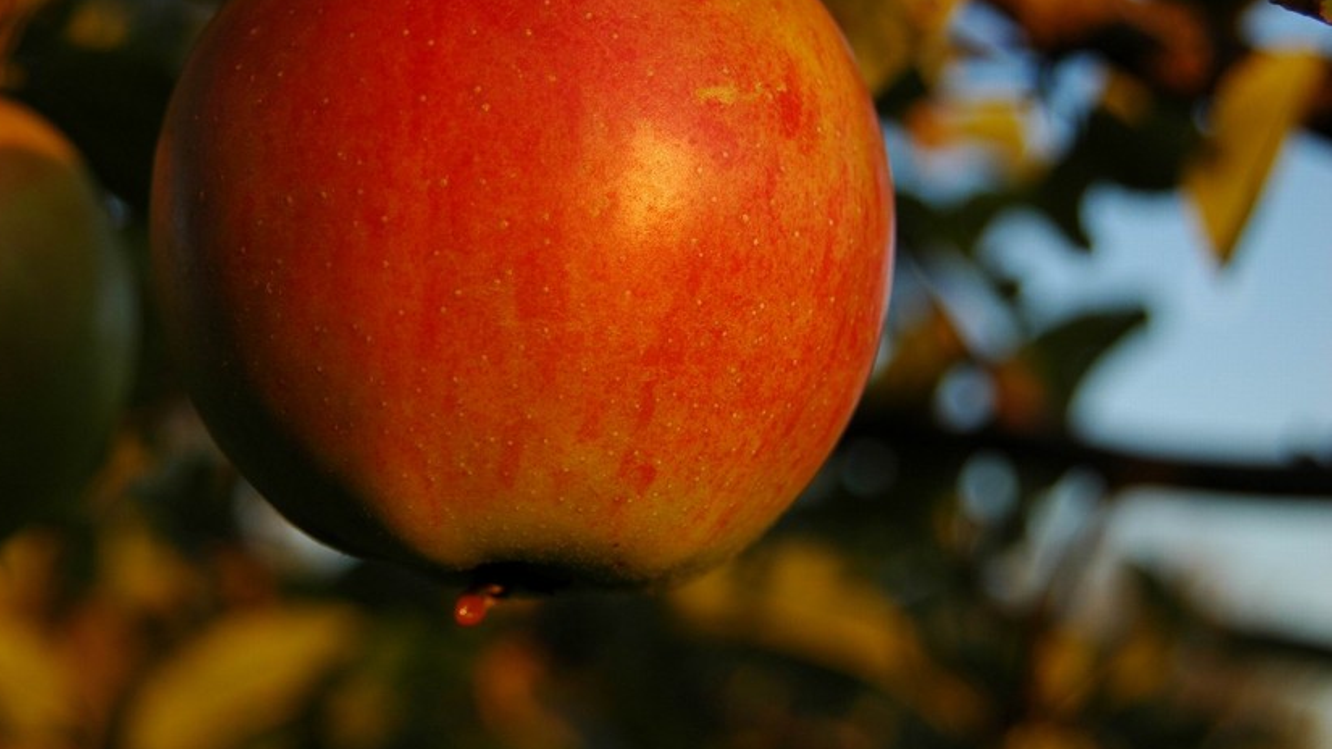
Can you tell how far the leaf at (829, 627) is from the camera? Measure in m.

approximately 0.45 m

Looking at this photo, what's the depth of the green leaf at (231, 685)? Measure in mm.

approximately 442 mm

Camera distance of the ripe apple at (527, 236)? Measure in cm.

approximately 25 cm

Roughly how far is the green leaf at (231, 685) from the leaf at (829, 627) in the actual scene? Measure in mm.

approximately 111 mm

